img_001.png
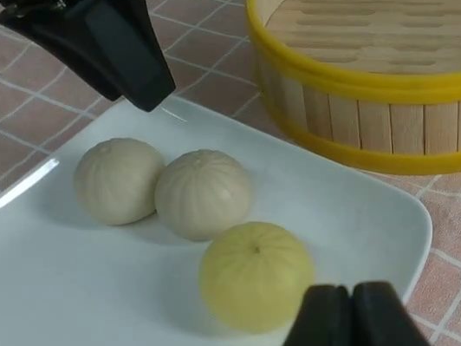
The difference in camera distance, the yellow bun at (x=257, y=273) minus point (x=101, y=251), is -0.07 m.
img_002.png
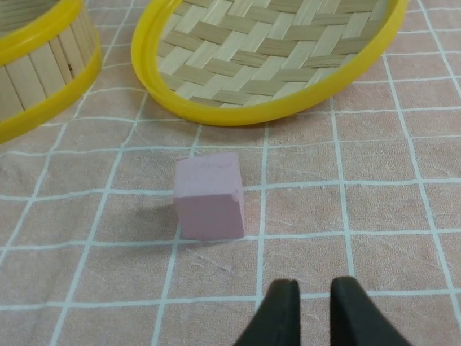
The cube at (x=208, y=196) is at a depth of 0.25 m.
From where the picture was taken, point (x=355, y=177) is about 0.29 m away.
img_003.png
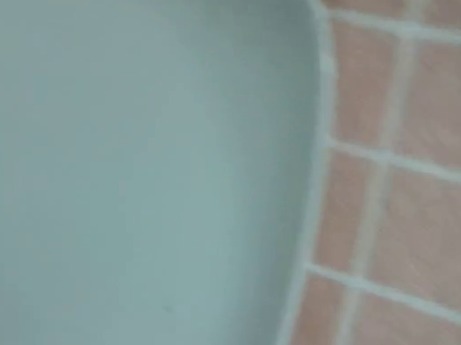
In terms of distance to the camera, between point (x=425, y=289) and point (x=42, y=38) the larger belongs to point (x=42, y=38).
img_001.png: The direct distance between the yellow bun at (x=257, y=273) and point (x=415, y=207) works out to 0.09 m.
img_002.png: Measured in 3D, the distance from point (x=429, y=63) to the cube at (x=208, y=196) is 0.22 m.
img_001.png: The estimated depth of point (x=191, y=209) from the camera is 0.42 m.
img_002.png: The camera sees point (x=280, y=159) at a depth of 0.31 m.
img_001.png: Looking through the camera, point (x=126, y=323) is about 0.40 m away.
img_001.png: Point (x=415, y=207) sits 0.39 m from the camera.
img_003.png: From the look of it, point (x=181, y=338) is 0.29 m from the camera.
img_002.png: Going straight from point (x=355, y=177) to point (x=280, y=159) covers 0.05 m.
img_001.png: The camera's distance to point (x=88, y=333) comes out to 0.40 m.
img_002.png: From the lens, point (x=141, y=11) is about 0.48 m away.
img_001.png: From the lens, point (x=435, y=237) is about 0.40 m away.
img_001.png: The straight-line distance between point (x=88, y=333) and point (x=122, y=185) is 0.08 m.
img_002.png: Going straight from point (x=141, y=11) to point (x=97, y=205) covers 0.24 m.
